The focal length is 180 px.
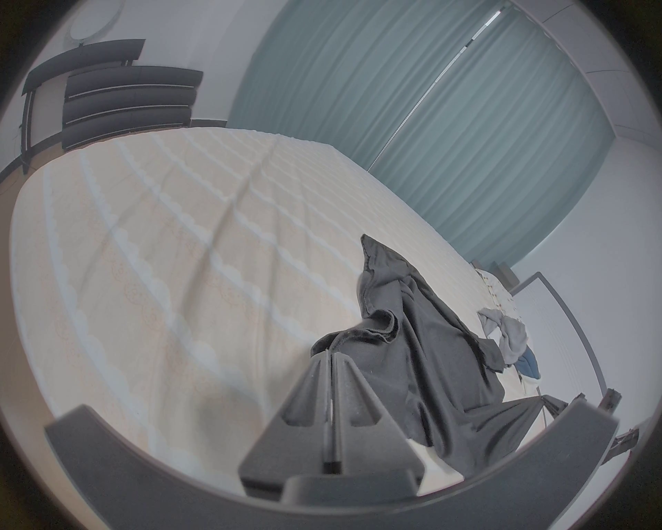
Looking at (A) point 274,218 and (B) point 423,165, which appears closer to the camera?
(A) point 274,218

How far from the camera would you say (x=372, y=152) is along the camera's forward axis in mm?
1289

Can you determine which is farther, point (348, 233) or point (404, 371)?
point (348, 233)

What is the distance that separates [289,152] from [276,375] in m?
0.613

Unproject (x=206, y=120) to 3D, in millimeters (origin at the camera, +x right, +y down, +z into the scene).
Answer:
(-1353, -1580, 1376)

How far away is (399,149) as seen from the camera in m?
1.206

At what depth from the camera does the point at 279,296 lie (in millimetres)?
186

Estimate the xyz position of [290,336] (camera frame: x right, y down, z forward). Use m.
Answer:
(-0.038, 0.070, 0.163)

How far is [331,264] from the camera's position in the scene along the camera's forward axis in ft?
0.873

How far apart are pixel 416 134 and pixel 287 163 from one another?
1255 mm

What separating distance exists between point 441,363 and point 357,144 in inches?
61.35

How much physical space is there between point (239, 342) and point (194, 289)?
0.063m

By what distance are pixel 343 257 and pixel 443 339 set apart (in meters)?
0.260

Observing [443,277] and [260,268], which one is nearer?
[260,268]

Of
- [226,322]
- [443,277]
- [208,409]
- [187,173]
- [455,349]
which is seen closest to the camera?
[208,409]

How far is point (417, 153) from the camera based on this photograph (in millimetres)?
1178

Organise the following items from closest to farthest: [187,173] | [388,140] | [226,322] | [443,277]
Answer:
[226,322]
[187,173]
[443,277]
[388,140]

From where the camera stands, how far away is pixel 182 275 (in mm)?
136

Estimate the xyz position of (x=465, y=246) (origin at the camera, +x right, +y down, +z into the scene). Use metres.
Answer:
(1.262, -0.170, 1.413)

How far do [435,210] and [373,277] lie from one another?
56.77 inches

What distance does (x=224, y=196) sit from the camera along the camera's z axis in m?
0.229

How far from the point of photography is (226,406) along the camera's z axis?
9.7cm

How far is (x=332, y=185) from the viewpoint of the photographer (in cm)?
50.9
